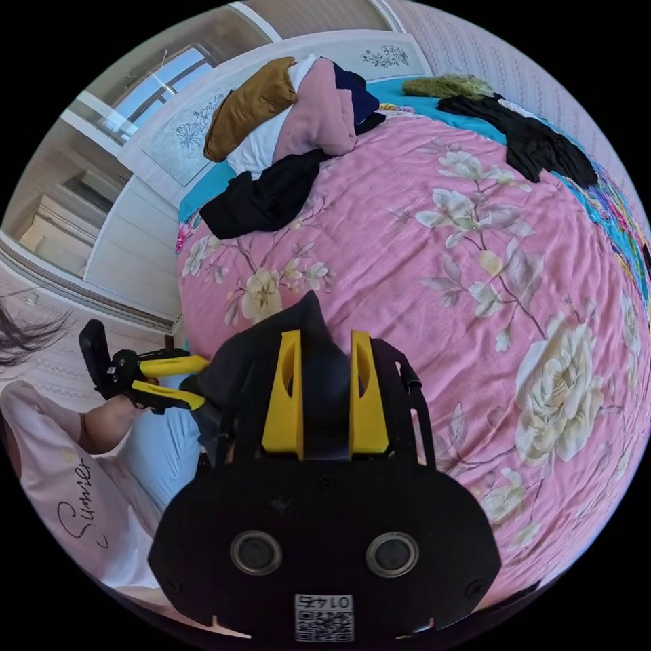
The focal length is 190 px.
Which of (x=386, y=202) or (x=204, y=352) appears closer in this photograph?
(x=386, y=202)

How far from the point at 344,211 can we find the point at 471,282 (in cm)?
19.4

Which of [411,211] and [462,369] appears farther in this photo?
[411,211]

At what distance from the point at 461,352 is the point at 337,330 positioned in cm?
13.2

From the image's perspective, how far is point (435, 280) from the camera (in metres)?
0.183

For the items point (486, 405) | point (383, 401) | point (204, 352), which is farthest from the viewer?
point (204, 352)

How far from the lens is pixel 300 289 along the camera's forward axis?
229mm

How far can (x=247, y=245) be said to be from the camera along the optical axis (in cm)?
29.3

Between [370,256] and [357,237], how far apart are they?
0.037 meters

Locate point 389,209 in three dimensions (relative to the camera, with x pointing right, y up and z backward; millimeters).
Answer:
(86, 167, -219)

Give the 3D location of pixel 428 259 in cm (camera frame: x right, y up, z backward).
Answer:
(11.8, 8.3, -18.9)

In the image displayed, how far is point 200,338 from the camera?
0.300m

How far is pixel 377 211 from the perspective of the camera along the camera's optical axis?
8.83 inches

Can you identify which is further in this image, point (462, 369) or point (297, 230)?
point (297, 230)

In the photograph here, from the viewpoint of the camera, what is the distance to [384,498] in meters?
0.039

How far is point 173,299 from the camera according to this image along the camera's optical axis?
3.851ft

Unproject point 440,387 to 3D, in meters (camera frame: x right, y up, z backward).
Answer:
(0.109, -0.053, -0.157)

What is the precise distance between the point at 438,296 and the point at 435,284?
0.045ft

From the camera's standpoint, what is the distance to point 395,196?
0.720 ft

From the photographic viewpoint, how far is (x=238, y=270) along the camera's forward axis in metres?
0.288

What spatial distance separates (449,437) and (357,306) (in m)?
0.165

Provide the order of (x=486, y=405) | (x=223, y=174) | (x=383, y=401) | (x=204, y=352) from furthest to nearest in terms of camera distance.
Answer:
(x=223, y=174)
(x=204, y=352)
(x=486, y=405)
(x=383, y=401)

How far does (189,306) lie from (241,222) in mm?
207
